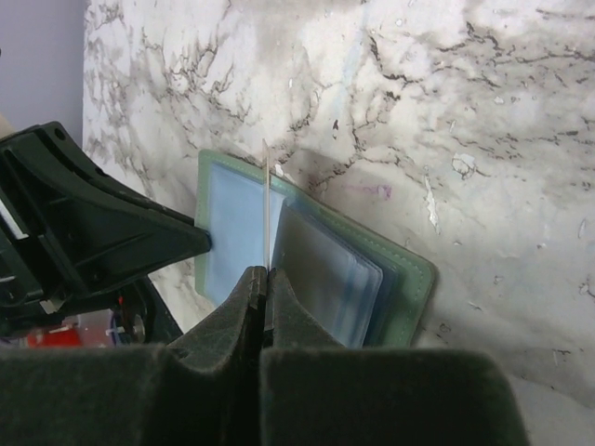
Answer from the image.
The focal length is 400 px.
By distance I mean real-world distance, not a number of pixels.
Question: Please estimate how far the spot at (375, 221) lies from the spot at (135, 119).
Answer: I'd say 31.0 cm.

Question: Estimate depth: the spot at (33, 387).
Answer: 3.0 cm or so.

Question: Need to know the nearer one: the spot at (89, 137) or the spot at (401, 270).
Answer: The nearer one is the spot at (401, 270).

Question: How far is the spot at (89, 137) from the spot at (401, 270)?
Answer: About 54.3 cm, straight-line.

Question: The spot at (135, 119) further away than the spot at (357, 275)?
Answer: yep

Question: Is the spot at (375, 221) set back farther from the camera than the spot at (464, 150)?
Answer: yep

